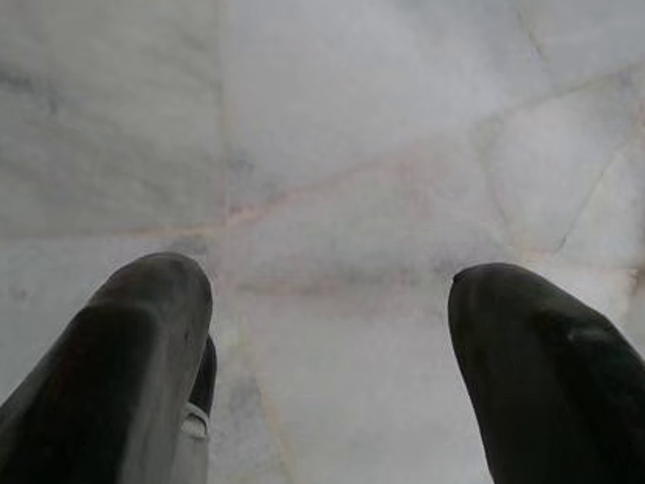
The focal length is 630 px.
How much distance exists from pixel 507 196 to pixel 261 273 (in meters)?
0.279

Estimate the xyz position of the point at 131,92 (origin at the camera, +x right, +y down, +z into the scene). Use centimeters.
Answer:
(-20.1, -15.6, 64.6)

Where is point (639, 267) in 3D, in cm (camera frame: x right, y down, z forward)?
(34.8, 2.9, 69.4)

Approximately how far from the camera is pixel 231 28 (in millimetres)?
659

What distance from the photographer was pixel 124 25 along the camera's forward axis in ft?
2.127

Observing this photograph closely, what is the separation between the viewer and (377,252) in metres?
0.663

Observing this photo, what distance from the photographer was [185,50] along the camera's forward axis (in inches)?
25.72

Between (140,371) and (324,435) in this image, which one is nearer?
(140,371)

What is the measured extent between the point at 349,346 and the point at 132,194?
0.909 feet

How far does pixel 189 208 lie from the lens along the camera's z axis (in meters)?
0.648

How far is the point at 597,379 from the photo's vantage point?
0.064 metres

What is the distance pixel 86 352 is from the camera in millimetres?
64

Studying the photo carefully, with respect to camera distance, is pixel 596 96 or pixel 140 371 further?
pixel 596 96

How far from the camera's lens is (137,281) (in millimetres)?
80

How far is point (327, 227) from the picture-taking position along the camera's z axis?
0.659 meters

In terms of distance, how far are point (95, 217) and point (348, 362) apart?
30.3 centimetres

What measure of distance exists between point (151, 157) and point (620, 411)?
24.78 inches

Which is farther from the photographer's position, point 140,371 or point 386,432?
point 386,432

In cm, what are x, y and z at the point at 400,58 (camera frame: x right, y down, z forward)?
(8.4, -19.8, 67.6)

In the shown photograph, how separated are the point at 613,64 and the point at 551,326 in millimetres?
722

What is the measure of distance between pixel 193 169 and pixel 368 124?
0.192m
